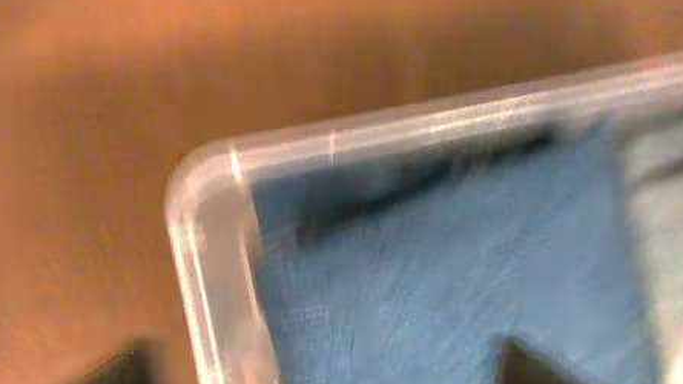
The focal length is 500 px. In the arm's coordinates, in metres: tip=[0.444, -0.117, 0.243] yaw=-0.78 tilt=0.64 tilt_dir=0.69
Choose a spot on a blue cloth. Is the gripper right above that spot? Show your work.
Blue cloth: at (453, 309)
Spot straight below the gripper: (306, 314)
Gap right in the image ≈ 0.064 m
Gap up in the image ≈ 0.002 m
Image right, in the arm's axes = (cos(yaw), sin(yaw)) = (cos(-0.78), sin(-0.78)) = (0.711, -0.703)
Image up, in the arm's axes = (-sin(yaw), cos(yaw)) = (0.703, 0.711)
Move = gap right · image right + gap up · image up = 0.064 · (0.711, -0.703) + 0.002 · (0.703, 0.711) = (0.047, -0.044) m
Goal = tip + move = (0.444, -0.117) + (0.047, -0.044) = (0.491, -0.161) m
Length of the move = √(0.047² + (-0.044)²) = 0.064 m
Lined up (within 0.02 m)? 0.064 ≥ 0.02, so no
